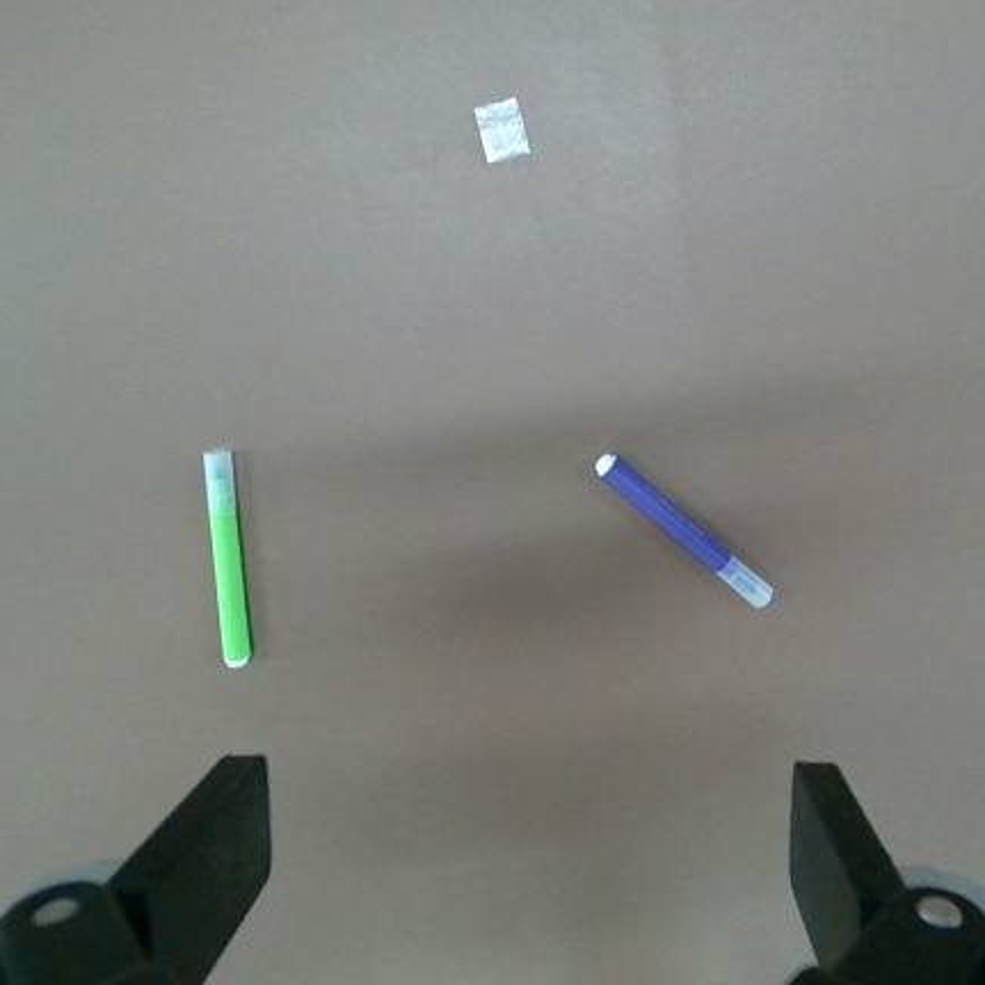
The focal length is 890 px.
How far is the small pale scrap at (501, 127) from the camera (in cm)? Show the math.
Real size: about 3.0 cm
Endpoints: (495, 103), (509, 159)
Size in pixels = sqrt((509 - 495)^2 + (159 - 103)^2) = 58 px
Depth = focal length * real size / size in pixels = 890 * 3.0 / 58 = 46.0 cm
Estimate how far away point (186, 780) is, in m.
0.55
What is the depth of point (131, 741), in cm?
54.7
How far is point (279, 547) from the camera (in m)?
0.52
